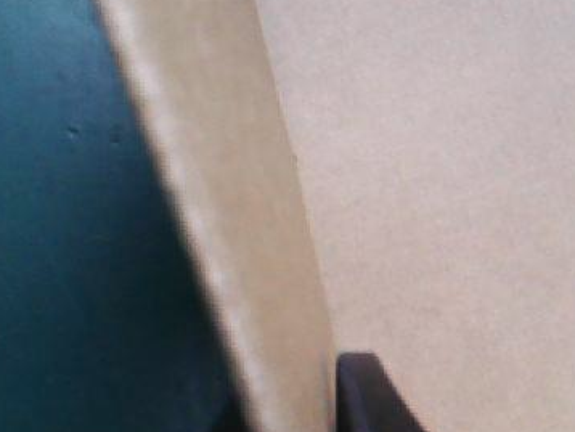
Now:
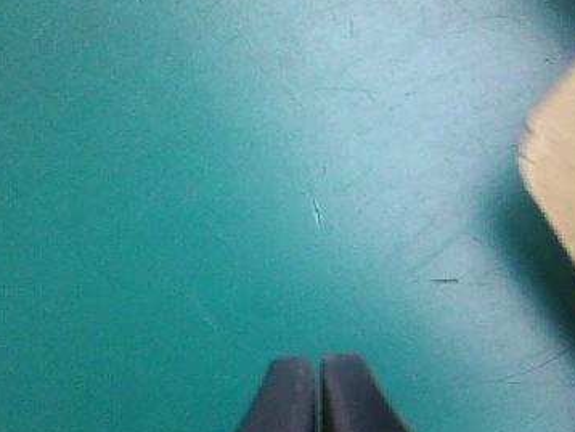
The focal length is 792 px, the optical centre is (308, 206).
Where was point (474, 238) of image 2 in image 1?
out of view
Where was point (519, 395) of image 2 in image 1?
out of view
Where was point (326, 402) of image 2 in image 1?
on the gripper
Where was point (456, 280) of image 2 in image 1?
out of view
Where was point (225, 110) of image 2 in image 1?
out of view
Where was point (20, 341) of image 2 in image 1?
out of view
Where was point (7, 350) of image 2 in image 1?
out of view
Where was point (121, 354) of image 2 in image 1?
out of view
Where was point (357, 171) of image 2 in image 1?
out of view
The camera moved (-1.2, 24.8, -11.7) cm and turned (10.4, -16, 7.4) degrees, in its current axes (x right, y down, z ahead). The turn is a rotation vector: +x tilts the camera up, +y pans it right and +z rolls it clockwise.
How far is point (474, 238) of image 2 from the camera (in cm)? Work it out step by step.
In image 1: out of view, so can't triangulate
Depth by eye ≈ 28.2 cm
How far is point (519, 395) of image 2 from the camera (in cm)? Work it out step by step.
In image 1: out of view, so can't triangulate
Depth by eye ≈ 27.4 cm
